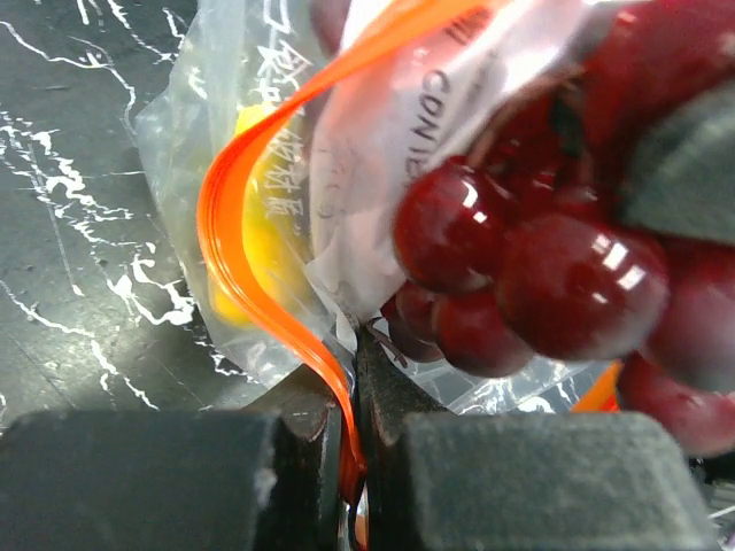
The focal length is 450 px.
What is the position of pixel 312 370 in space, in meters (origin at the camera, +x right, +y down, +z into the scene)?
(-0.010, 0.021, 0.102)

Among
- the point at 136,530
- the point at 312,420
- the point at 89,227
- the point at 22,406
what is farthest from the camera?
the point at 89,227

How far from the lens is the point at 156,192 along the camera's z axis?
233 millimetres

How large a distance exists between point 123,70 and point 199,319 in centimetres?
14.2

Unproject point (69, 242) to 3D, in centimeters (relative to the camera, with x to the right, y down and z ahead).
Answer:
(-13.9, -1.7, 21.3)

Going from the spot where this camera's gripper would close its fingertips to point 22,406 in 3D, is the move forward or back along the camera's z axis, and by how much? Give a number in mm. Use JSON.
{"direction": "forward", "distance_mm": 43}

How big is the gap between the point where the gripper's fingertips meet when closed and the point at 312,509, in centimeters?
9.2

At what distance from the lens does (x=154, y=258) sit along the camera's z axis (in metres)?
0.230

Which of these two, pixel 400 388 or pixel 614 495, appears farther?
pixel 400 388

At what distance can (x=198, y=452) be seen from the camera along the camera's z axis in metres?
0.032

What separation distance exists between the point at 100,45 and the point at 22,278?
0.131 metres

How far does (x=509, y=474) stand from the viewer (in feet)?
0.101

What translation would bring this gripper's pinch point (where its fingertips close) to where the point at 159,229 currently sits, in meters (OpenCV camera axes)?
(-0.103, -0.045, 0.085)

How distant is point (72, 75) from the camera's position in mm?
229

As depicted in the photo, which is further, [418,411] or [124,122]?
[124,122]

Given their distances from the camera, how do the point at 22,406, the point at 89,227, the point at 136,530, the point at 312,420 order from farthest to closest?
the point at 89,227 > the point at 22,406 > the point at 312,420 > the point at 136,530

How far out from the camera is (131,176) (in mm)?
233

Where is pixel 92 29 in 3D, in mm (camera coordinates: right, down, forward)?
(-143, -134, 238)

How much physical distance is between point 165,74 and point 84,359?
16.1 cm

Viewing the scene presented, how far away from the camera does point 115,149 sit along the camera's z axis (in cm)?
23.2

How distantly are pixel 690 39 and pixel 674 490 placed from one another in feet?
0.162

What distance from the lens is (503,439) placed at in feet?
0.106

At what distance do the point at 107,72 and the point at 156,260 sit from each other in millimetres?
105

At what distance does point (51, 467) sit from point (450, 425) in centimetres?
2.8

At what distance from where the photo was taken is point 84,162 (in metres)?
0.223

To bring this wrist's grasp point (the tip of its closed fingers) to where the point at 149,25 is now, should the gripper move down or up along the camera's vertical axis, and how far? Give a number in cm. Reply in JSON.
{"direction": "up", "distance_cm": 16.3}

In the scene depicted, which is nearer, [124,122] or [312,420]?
[312,420]
